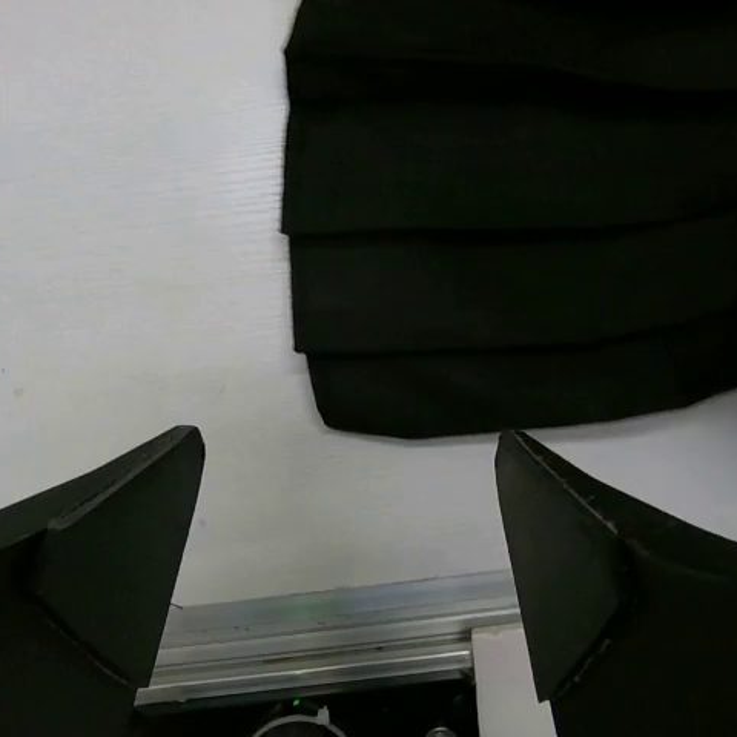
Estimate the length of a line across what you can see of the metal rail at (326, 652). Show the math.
True size ≈ 5.5 cm
Edge pixels: (320, 593), (331, 691)
Size in the image = √((331 - 320)² + (691 - 593)²) = 99 px
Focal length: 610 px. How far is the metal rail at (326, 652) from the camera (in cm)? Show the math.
Distance from the camera = focal length · true size / size in the image = 610 · 5.5 / 99 = 33.9 cm
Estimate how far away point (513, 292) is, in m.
0.315
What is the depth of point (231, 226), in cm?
32.2
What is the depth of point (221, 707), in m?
0.331
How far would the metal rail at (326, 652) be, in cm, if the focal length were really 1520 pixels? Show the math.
Distance from the camera = focal length · true size / size in the image = 1520 · 5.5 / 99 = 84.4 cm
